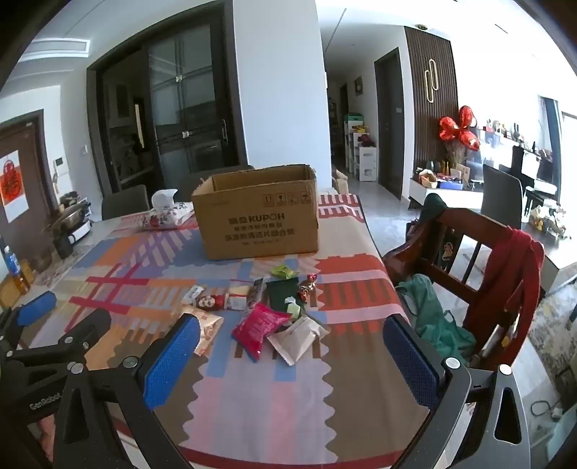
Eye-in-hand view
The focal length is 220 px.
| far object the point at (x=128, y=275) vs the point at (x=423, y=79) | the point at (x=423, y=79) |
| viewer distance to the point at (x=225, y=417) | 0.6 ft |
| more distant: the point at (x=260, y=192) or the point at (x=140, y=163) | the point at (x=140, y=163) |
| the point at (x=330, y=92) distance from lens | 13.5 ft |
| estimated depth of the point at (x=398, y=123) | 8.0 ft |
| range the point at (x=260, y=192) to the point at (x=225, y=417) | 1.1 ft |
